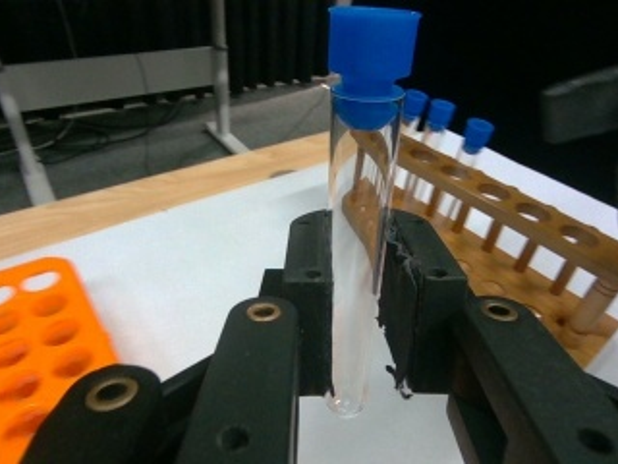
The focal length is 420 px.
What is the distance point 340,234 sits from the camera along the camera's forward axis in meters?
0.08

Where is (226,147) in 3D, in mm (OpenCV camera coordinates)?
(-357, -366, 1836)

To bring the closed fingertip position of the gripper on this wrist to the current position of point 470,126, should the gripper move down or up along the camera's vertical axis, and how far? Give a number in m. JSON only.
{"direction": "up", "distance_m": 0.077}

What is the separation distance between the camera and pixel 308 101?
7.817ft

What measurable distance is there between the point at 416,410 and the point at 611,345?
16.3 cm

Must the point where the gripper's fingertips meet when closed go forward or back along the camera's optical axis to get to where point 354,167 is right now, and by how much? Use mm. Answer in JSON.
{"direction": "back", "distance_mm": 38}

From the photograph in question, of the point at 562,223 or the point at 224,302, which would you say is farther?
the point at 224,302

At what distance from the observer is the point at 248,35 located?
2.21 metres

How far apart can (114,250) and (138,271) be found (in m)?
0.04

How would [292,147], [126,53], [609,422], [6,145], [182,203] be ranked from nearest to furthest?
[609,422] → [182,203] → [292,147] → [6,145] → [126,53]

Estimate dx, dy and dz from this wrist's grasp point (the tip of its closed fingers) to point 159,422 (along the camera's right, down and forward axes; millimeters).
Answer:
(-33, 19, -54)

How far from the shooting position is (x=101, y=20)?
171.3cm

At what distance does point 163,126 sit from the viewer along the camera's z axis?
77.51 inches

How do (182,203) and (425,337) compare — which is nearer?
(425,337)

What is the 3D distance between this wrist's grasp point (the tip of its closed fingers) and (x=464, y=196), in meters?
0.20

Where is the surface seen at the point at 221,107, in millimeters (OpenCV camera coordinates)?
(-374, -531, 1794)

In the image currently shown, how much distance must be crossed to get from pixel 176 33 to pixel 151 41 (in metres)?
0.13

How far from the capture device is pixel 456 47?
112.9 centimetres

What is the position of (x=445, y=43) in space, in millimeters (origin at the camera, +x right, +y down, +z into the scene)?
(381, -527, 1163)

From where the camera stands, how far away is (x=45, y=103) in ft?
4.77

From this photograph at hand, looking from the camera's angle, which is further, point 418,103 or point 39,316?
point 418,103

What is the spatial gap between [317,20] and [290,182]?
2294 mm

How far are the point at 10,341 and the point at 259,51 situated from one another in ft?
7.68

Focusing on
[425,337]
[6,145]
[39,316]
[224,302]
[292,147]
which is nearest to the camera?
[425,337]

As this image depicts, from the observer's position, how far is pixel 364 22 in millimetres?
59

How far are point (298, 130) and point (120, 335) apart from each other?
188.2cm

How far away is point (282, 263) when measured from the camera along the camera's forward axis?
1.109 feet
